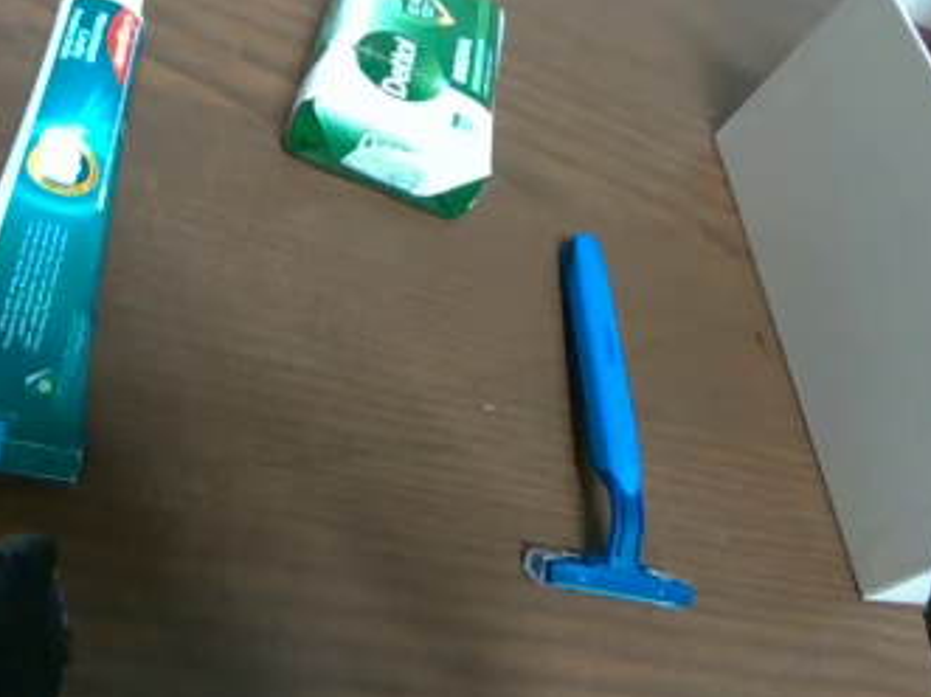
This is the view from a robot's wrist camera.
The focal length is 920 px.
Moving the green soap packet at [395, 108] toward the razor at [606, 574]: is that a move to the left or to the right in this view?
right
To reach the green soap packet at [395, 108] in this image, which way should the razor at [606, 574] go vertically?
up
